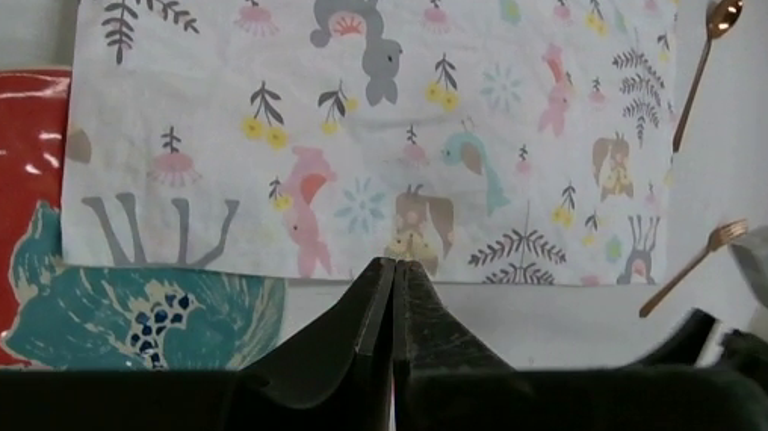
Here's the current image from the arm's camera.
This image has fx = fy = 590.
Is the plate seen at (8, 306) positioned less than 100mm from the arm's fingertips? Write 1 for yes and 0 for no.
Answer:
0
